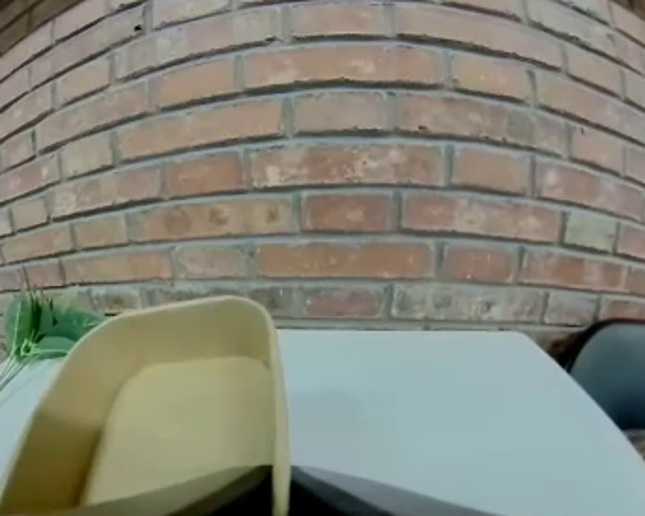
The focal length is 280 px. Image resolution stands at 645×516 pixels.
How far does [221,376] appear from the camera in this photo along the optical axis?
13.8 centimetres

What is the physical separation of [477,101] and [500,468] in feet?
1.236

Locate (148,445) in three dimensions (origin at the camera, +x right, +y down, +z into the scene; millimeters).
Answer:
(-91, 96, 108)

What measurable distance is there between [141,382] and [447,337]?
36.4 centimetres

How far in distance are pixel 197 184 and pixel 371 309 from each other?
0.280 m

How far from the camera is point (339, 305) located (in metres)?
0.377

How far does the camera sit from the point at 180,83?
31.6 centimetres

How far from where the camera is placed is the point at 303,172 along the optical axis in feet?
1.121

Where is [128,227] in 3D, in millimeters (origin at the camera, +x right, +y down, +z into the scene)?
(-275, -57, 356)

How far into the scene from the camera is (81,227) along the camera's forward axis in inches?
13.97

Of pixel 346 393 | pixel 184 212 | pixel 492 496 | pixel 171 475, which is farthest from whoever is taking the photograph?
pixel 184 212

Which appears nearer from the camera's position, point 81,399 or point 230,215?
point 81,399

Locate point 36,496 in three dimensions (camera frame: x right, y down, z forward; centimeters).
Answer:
(-14.4, 11.3, 6.4)

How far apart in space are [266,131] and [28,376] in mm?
445

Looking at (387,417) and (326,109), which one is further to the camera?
(326,109)

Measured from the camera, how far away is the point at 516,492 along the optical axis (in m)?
0.142

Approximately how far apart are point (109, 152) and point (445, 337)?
0.530 metres

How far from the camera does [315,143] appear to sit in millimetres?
334

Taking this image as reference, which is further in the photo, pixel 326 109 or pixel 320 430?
pixel 326 109

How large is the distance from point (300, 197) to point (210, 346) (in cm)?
24.0

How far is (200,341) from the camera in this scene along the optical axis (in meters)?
0.143

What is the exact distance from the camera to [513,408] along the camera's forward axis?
22.8 centimetres

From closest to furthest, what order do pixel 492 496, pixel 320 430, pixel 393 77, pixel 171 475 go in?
pixel 171 475 < pixel 492 496 < pixel 320 430 < pixel 393 77
